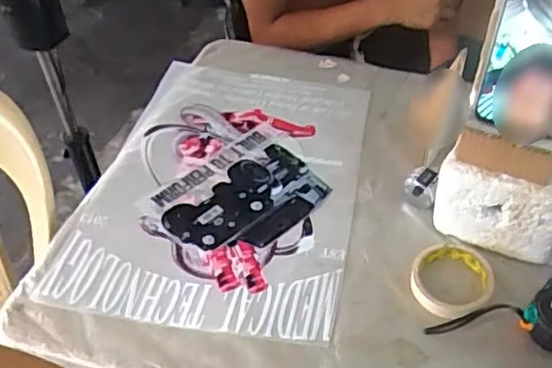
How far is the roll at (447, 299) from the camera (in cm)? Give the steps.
Opposite edges: (409, 281), (494, 281)
Physical size: about 9.6 cm
Size in pixels = 494 - 409 = 85 px
Focal length: about 600 px
Depth = focal length * physical size / size in pixels = 600 * 9.6 / 85 = 67.8 cm
